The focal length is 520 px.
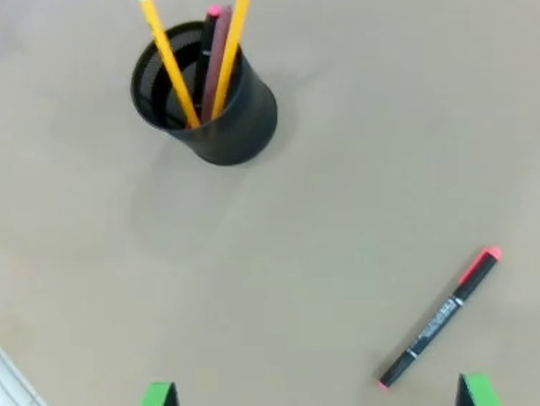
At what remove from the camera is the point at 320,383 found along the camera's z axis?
1.267ft

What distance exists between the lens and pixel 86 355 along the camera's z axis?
440 mm

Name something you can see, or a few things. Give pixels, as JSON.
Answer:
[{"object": "black mesh pen holder", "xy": [210, 109]}]

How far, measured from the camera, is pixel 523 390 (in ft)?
1.136

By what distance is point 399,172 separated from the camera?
1.306 feet

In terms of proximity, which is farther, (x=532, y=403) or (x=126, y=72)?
(x=126, y=72)

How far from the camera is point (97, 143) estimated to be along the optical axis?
47.0 centimetres

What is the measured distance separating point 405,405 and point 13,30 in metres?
0.557

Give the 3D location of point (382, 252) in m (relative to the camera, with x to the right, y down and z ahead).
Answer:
(0.086, 0.037, 0.391)

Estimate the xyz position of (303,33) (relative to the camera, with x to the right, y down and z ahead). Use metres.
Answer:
(0.028, -0.148, 0.437)

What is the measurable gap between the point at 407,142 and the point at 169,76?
0.631ft

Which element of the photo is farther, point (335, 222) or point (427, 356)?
point (335, 222)

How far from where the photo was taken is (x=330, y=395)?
38.3 cm

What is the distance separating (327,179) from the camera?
0.411 m

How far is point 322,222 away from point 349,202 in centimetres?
2.7

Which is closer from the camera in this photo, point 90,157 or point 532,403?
point 532,403

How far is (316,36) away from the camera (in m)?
0.434

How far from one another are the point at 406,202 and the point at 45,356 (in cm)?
35.8
